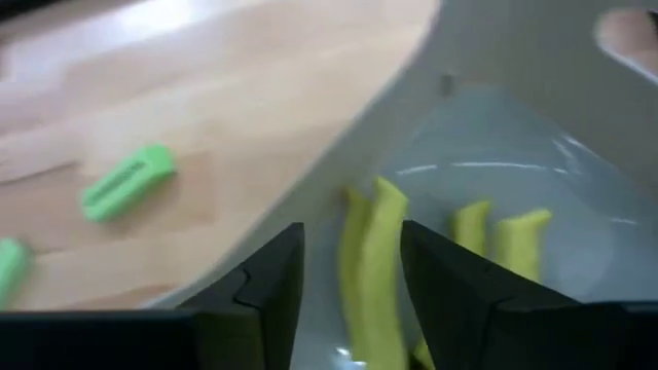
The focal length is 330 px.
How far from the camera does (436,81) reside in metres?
0.17

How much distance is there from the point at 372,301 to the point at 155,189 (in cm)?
14.9

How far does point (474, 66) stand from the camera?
16.5cm

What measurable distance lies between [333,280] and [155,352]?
0.436ft

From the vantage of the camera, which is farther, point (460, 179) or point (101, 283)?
point (101, 283)

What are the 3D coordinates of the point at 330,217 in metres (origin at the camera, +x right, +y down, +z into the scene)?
(0.001, 0.017, 0.172)

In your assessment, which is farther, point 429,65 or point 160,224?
point 160,224

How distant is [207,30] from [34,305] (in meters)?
0.20

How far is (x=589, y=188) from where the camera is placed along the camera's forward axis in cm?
14.5

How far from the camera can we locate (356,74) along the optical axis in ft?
0.60

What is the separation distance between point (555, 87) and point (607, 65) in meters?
0.02

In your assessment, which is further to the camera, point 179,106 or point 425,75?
point 179,106

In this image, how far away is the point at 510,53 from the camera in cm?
16.1

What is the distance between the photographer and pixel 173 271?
191 mm

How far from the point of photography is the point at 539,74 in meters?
0.16

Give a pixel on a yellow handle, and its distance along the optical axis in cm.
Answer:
(375, 261), 12.8 cm

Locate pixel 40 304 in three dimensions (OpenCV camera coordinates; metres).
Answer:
(-0.180, 0.076, 0.210)

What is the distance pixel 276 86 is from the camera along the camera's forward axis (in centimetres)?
19.5
